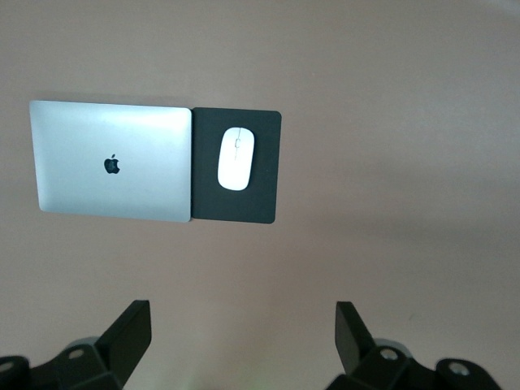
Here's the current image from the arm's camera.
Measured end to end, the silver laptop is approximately 305 millimeters.
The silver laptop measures 209 millimeters across.
